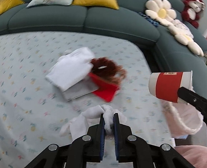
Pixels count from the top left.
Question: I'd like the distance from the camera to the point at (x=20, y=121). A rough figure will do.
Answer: roughly 21 cm

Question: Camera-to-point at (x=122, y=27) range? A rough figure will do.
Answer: roughly 81 cm

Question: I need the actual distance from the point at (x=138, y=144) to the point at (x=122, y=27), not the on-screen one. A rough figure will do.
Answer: roughly 91 cm

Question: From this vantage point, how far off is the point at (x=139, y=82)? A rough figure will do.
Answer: roughly 37 cm

